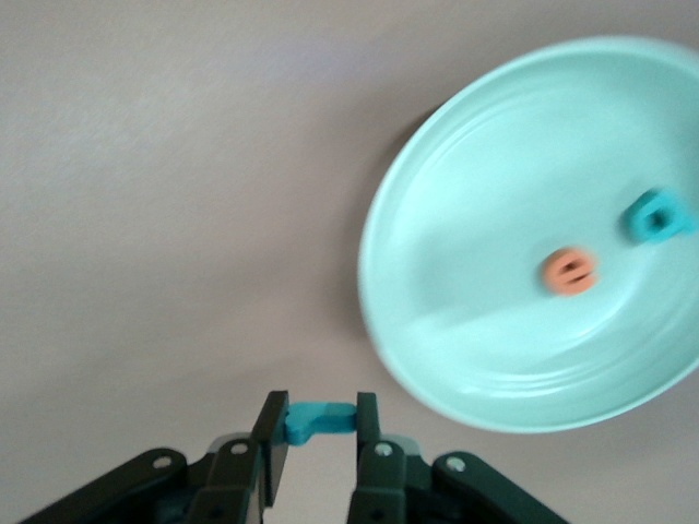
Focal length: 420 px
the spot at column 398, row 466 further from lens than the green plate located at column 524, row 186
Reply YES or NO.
NO

